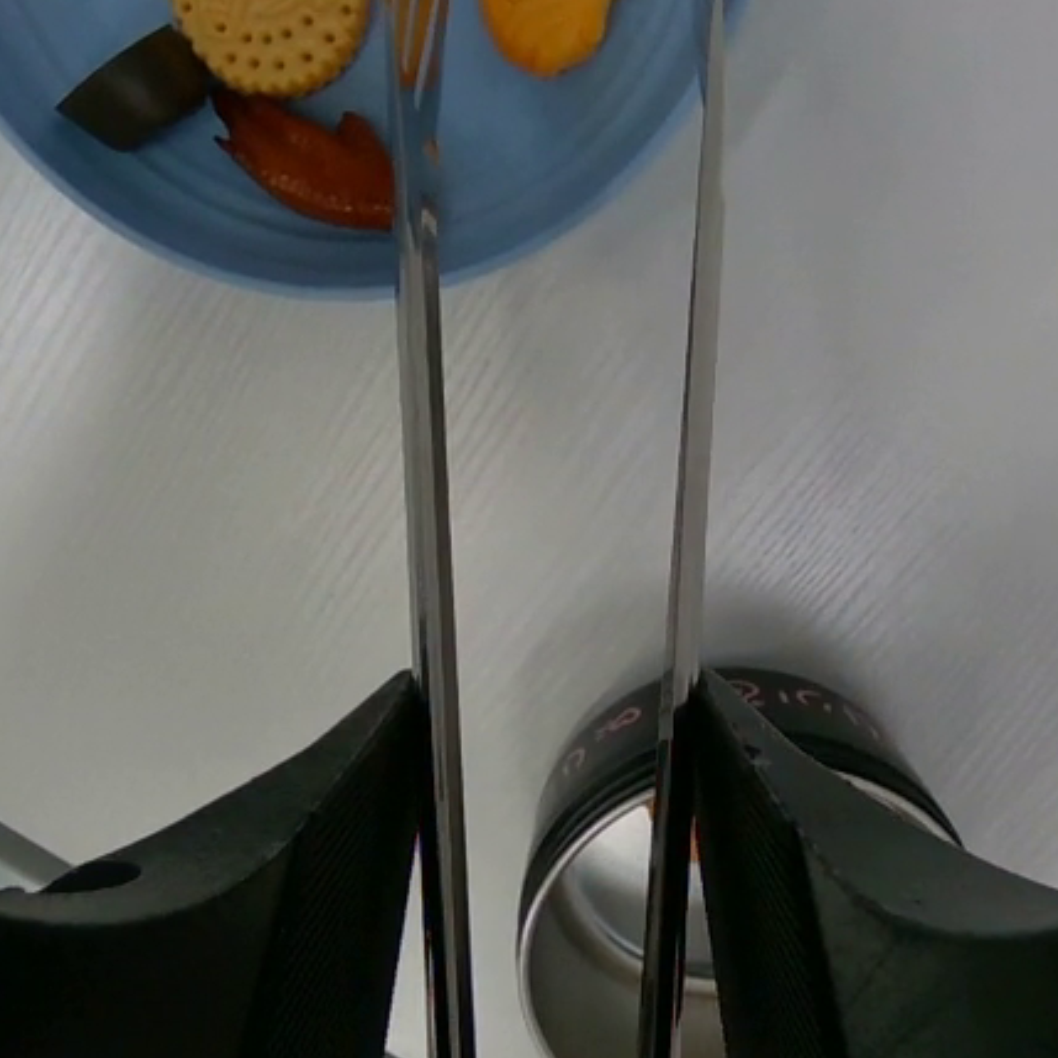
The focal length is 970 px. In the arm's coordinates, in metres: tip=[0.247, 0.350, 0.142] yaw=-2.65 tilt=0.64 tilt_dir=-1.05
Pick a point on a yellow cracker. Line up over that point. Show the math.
Yellow cracker: at (277, 20)
Where the gripper would land: (569, 517)
Error right in the image ≈ -0.070 m
Error up in the image ≈ 0.124 m
Image right, in the arm's axes = (cos(yaw), sin(yaw)) = (cos(-2.65), sin(-2.65)) = (-0.882, -0.472)
Image up, in the arm's axes = (-sin(yaw), cos(yaw)) = (0.472, -0.882)
Move = error right × image right + error up × image up = -0.070 × (-0.882, -0.472) + 0.124 × (0.472, -0.882) = (0.120, -0.076) m
New position = tip + move = (0.247, 0.350) + (0.120, -0.076) = (0.367, 0.274) m
Length of the move = √(0.120² + (-0.076)²) = 0.142 m
Already lined up (within 0.02 m)? 0.142 ≥ 0.02, so no
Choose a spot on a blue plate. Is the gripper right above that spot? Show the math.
Blue plate: at (536, 151)
Where the gripper would land: (569, 517)
Error right in the image ≈ -0.009 m
Error up in the image ≈ 0.096 m
Image right, in the arm's axes = (cos(yaw), sin(yaw)) = (cos(-2.65), sin(-2.65)) = (-0.882, -0.472)
Image up, in the arm's axes = (-sin(yaw), cos(yaw)) = (0.472, -0.882)
Move = error right × image right + error up × image up = -0.009 × (-0.882, -0.472) + 0.096 × (0.472, -0.882) = (0.053, -0.080) m
New position = tip + move = (0.247, 0.350) + (0.053, -0.080) = (0.300, 0.270) m
Length of the move = √(0.053² + (-0.080)²) = 0.096 m
Lined up (within 0.02 m)? 0.096 ≥ 0.02, so no
